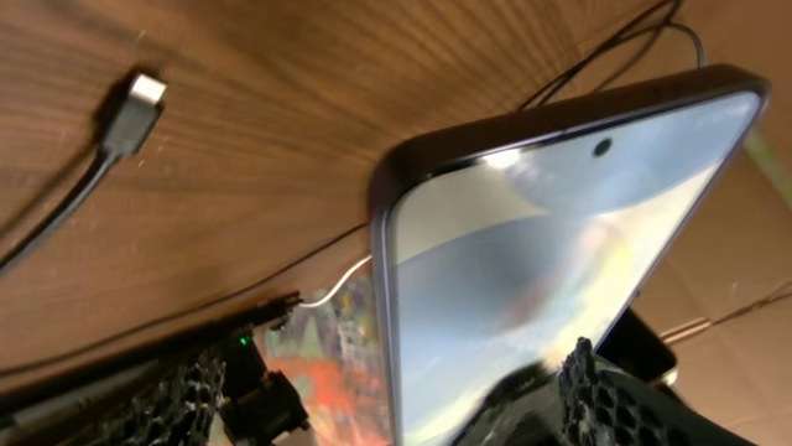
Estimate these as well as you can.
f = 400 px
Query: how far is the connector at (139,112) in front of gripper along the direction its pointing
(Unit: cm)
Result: 4.7 cm
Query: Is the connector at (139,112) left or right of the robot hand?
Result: left
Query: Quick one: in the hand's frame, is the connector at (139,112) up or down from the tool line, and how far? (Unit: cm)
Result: up: 5.0 cm
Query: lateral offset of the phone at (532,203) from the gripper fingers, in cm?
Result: right: 2.6 cm
